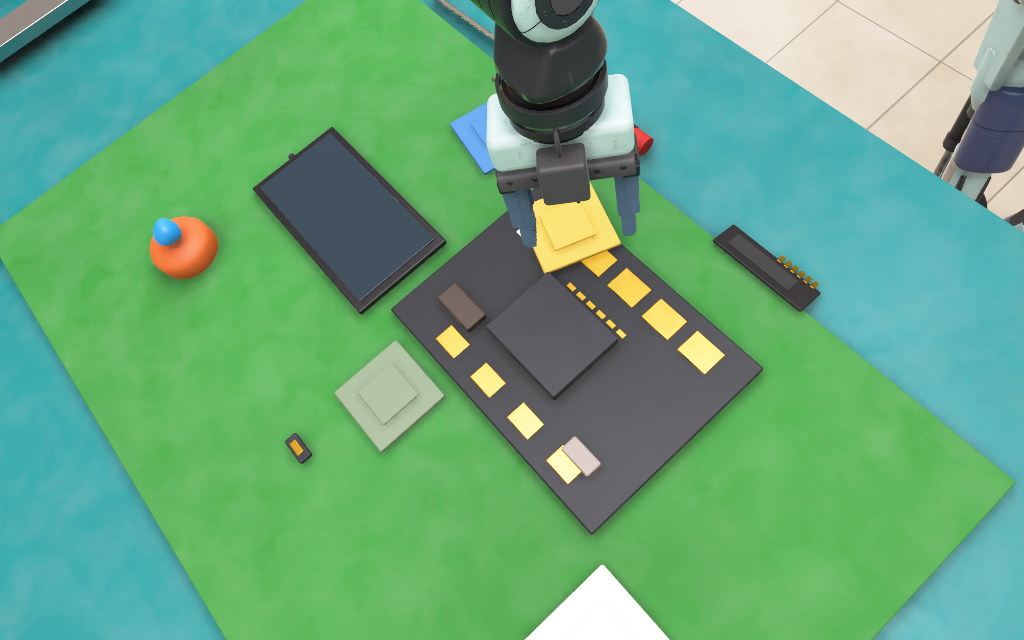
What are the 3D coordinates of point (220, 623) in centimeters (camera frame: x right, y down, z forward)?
(-26.5, 27.6, 59.5)

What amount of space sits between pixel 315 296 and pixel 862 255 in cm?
56.3

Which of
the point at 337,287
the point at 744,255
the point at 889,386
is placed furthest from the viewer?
the point at 337,287

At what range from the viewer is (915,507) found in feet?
1.81

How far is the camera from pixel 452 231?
0.71 meters

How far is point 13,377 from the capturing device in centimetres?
73.1

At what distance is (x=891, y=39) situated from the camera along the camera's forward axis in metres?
1.62

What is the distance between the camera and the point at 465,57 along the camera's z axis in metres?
0.80

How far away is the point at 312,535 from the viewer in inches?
24.12

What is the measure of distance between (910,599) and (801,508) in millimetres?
105

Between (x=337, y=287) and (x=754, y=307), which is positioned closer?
(x=754, y=307)

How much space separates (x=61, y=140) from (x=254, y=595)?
65.2 cm

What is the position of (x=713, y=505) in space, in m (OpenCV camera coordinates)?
(0.177, 0.163, 0.574)

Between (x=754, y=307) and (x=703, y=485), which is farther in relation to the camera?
(x=754, y=307)

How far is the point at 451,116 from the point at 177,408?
44.1cm

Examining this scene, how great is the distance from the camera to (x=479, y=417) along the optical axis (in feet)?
2.07

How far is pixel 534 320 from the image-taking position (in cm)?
63.7

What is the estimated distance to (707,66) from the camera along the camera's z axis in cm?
75.5

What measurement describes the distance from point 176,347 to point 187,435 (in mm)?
102

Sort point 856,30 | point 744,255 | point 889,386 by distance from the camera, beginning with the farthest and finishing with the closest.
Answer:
1. point 856,30
2. point 744,255
3. point 889,386

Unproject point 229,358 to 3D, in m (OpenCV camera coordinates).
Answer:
(-0.299, 0.041, 0.693)

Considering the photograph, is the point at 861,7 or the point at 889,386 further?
the point at 861,7

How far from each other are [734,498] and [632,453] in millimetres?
95
